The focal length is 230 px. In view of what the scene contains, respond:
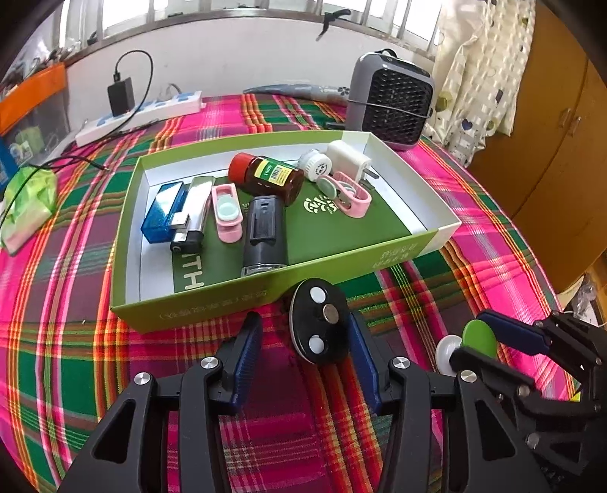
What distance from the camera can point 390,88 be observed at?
0.696 ft

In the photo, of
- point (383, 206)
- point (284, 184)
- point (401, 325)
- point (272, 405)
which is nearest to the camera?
point (272, 405)

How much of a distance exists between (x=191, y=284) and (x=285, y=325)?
0.205 feet

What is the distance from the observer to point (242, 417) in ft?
0.31

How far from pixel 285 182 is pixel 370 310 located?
4.13 inches

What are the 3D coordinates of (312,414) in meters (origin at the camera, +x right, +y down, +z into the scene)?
(0.005, 0.080, 0.100)

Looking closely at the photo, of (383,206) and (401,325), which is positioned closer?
(401,325)

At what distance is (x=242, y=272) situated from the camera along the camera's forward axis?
124 mm

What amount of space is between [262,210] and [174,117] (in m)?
0.32

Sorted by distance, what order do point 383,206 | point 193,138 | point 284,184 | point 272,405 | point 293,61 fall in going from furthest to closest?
point 293,61 → point 193,138 → point 383,206 → point 284,184 → point 272,405

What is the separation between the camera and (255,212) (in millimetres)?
148

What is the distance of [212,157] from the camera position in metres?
0.19

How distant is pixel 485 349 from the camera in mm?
100

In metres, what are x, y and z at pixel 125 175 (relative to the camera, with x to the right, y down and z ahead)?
(-0.195, -0.091, 0.191)

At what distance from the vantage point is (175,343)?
11.1 centimetres

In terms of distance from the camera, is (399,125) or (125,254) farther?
(399,125)

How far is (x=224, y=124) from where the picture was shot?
0.28 metres

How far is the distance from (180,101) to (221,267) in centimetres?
33.5

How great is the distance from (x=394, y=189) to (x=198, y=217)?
0.615ft

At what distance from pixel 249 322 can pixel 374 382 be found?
64 mm

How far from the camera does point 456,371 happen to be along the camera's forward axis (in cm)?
9.9

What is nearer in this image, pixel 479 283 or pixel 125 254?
pixel 125 254

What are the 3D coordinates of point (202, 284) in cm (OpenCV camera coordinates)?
(-6.1, 1.6, 13.3)
